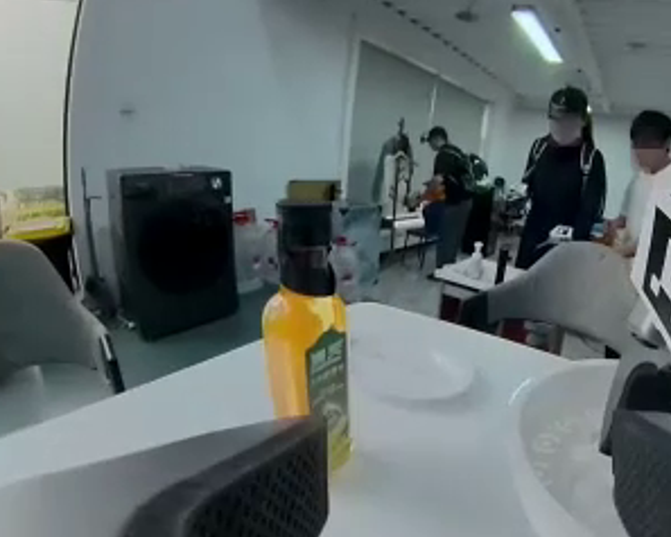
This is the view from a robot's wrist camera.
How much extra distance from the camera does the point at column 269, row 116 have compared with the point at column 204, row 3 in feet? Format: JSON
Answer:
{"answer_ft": 2.5}
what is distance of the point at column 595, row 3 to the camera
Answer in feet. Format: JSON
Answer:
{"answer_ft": 7.1}
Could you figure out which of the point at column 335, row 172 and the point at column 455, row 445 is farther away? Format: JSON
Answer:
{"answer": "point at column 335, row 172"}
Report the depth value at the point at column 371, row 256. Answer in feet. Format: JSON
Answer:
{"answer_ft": 12.8}
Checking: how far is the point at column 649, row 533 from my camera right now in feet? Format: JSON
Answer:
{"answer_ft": 0.3}
